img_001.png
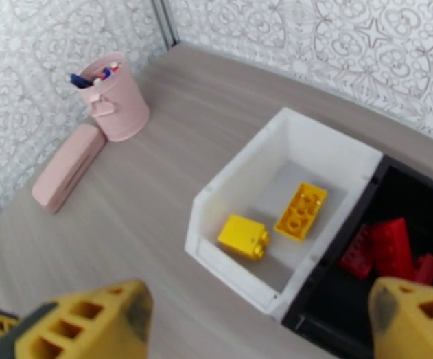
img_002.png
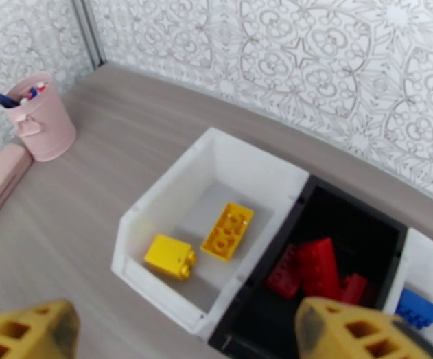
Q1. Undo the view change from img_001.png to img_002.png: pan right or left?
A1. Left

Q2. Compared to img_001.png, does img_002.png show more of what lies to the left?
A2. No

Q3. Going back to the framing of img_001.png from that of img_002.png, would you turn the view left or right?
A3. Left

